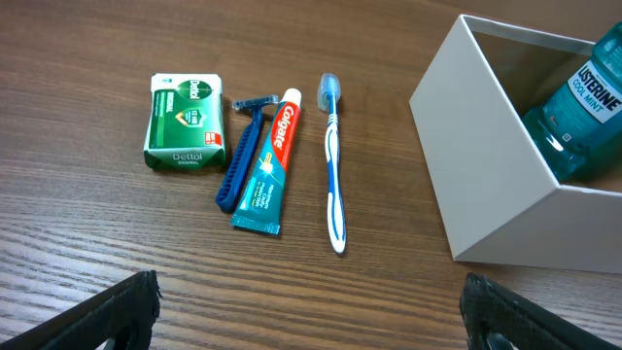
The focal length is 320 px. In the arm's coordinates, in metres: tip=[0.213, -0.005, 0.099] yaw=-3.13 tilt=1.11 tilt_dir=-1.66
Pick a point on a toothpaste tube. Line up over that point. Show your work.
Toothpaste tube: at (258, 212)
Going straight down, the gripper lands at: (271, 348)
Offset right in the picture ≈ -0.018 m
Offset up in the picture ≈ 0.085 m
Picture right, in the arm's axes = (cos(yaw), sin(yaw)) = (cos(-3.13), sin(-3.13)) = (-1.000, -0.012)
Picture up, in the arm's axes = (-sin(yaw), cos(yaw)) = (0.012, -1.000)
Move = offset right × picture right + offset up × picture up = -0.018 × (-1.000, -0.012) + 0.085 × (0.012, -1.000) = (0.019, -0.085) m
New position = tip + move = (0.213, -0.005) + (0.019, -0.085) = (0.232, -0.090) m
Distance to move = √(0.019² + (-0.085)²) = 0.087 m
Lined up already (within 0.02 m)? 0.087 ≥ 0.02, so no
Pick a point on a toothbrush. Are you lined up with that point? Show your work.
Toothbrush: at (328, 90)
Going straight down, the gripper lands at: (271, 348)
Offset right in the picture ≈ 0.035 m
Offset up in the picture ≈ 0.219 m
Picture right, in the arm's axes = (cos(yaw), sin(yaw)) = (cos(-3.13), sin(-3.13)) = (-1.000, -0.012)
Picture up, in the arm's axes = (-sin(yaw), cos(yaw)) = (0.012, -1.000)
Move = offset right × picture right + offset up × picture up = 0.035 × (-1.000, -0.012) + 0.219 × (0.012, -1.000) = (-0.032, -0.219) m
New position = tip + move = (0.213, -0.005) + (-0.032, -0.219) = (0.181, -0.224) m
Distance to move = √((-0.032)² + (-0.219)²) = 0.221 m
Lined up (within 0.02 m)? 0.221 ≥ 0.02, so no
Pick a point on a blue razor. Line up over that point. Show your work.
Blue razor: at (227, 195)
Going straight down, the gripper lands at: (271, 348)
Offset right in the picture ≈ -0.041 m
Offset up in the picture ≈ 0.095 m
Picture right, in the arm's axes = (cos(yaw), sin(yaw)) = (cos(-3.13), sin(-3.13)) = (-1.000, -0.012)
Picture up, in the arm's axes = (-sin(yaw), cos(yaw)) = (0.012, -1.000)
Move = offset right × picture right + offset up × picture up = -0.041 × (-1.000, -0.012) + 0.095 × (0.012, -1.000) = (0.042, -0.095) m
New position = tip + move = (0.213, -0.005) + (0.042, -0.095) = (0.255, -0.100) m
Distance to move = √(0.042² + (-0.095)²) = 0.104 m
Lined up already (within 0.02 m)? 0.104 ≥ 0.02, so no
